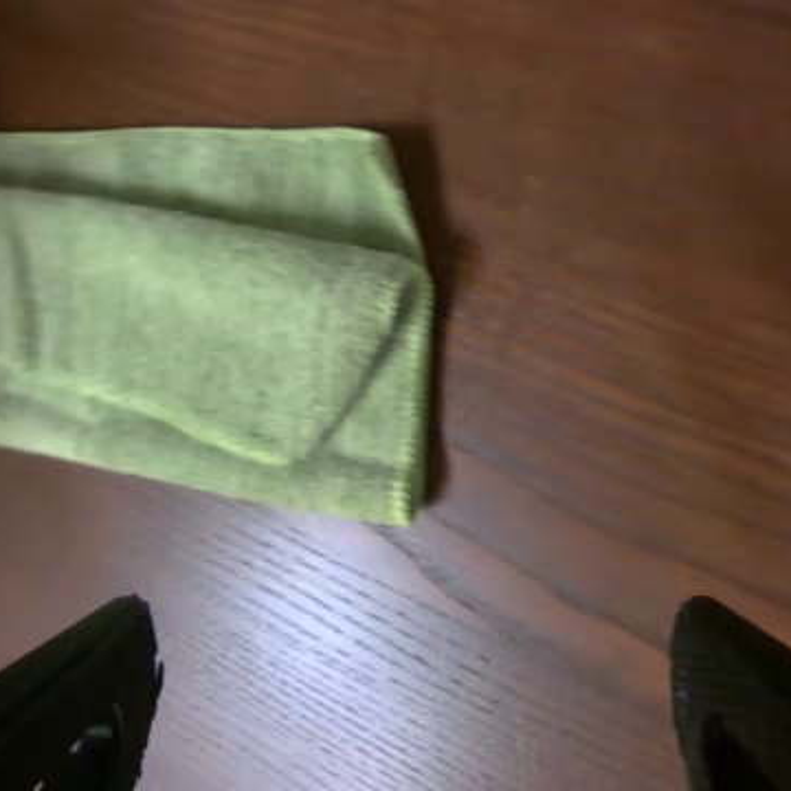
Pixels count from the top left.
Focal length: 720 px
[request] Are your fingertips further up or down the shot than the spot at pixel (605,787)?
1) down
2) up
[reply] 2
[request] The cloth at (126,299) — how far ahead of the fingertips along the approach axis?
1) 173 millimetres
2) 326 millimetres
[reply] 1
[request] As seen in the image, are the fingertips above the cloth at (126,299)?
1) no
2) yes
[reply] 1
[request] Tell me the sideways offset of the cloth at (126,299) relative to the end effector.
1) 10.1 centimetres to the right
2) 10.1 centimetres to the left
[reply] 2
